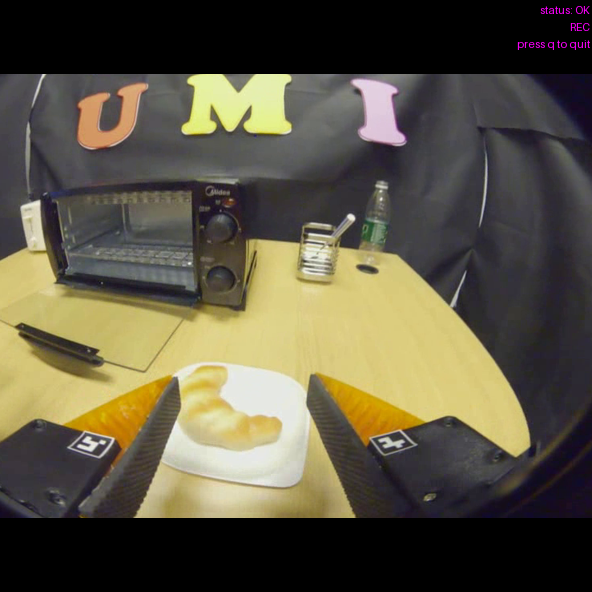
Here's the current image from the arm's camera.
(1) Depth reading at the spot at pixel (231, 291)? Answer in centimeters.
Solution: 35.0 centimetres
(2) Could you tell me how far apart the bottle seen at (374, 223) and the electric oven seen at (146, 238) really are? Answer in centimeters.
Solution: 54.2 centimetres
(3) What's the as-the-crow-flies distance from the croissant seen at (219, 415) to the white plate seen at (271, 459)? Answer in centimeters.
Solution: 6.1 centimetres
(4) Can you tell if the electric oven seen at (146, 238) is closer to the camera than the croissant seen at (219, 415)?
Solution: no
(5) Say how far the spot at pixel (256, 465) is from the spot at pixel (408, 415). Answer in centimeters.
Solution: 13.0 centimetres
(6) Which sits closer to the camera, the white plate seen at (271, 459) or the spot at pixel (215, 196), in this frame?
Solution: the white plate seen at (271, 459)
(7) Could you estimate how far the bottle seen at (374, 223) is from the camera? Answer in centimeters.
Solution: 58.8 centimetres
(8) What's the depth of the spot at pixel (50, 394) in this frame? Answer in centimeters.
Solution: 15.8 centimetres
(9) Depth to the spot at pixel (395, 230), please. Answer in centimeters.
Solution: 82.1 centimetres
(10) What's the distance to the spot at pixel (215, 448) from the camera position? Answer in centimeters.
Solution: 16.6 centimetres
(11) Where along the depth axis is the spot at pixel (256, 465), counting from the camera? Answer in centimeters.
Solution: 16.0 centimetres
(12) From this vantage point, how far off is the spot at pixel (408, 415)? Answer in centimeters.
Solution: 10.3 centimetres
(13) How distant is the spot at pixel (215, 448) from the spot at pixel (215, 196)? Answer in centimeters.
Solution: 30.2 centimetres
